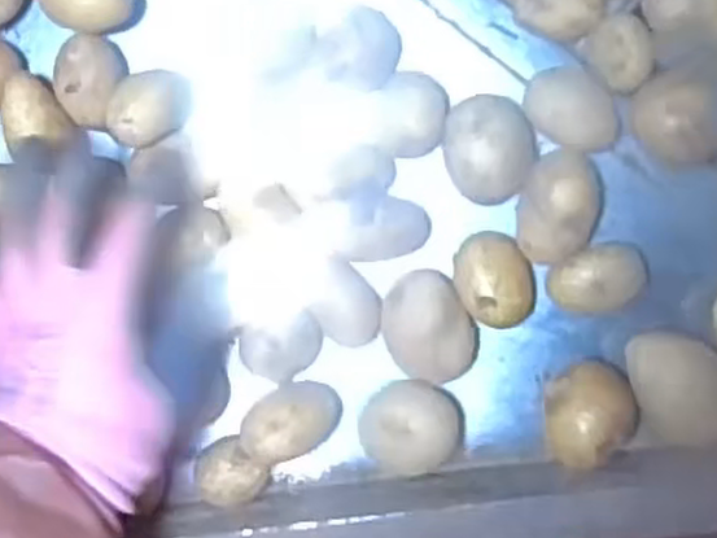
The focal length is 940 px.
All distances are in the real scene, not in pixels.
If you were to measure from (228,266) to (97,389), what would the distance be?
98 mm

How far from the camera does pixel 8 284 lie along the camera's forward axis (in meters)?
0.417

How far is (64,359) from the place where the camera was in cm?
40.5

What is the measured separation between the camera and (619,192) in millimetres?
493

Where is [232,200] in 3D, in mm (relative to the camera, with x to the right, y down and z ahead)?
(-63, -34, 469)

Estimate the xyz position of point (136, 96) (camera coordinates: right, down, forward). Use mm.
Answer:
(-108, -84, 444)

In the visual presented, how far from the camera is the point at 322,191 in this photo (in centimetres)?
46.6

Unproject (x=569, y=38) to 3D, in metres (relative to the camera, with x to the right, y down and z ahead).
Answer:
(0.102, -0.114, 0.473)

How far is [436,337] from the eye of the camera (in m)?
0.466

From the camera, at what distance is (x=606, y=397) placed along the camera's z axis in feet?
1.569

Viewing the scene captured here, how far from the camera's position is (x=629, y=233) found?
496 mm

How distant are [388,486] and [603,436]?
10.5cm

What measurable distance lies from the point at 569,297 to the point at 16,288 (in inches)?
10.39

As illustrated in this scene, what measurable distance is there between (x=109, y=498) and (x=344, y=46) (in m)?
0.236

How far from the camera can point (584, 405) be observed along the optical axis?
0.470 metres

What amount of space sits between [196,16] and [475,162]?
6.48 inches

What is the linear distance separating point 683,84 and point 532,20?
7.4cm

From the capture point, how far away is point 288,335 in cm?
47.3
